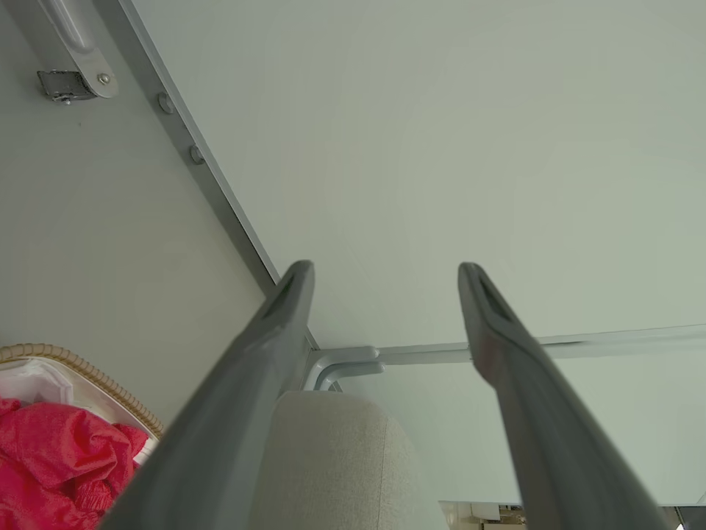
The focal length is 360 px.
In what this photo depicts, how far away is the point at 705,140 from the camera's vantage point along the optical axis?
468 millimetres

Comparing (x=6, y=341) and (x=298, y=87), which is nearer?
(x=6, y=341)

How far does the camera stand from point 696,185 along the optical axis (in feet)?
1.69

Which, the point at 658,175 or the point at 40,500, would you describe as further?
the point at 658,175

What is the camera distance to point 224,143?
2.079ft

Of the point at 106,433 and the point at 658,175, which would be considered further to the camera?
the point at 658,175

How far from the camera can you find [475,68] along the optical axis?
0.48 m

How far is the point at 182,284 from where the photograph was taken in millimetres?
659

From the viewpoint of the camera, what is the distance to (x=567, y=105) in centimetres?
48.8

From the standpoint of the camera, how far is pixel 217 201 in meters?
0.78

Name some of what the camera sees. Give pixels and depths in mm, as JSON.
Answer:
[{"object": "clothing", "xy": [37, 449], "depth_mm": 316}]

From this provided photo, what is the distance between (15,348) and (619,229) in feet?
2.67

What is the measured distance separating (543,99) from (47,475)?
717 millimetres

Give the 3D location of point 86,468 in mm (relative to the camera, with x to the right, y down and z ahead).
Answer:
(-247, 189, 339)

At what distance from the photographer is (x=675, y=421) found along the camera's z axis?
3.052 ft

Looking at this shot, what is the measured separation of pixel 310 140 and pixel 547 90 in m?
0.37

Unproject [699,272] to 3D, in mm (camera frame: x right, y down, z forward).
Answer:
(651, 16, 614)

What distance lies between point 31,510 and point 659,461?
154.3 cm
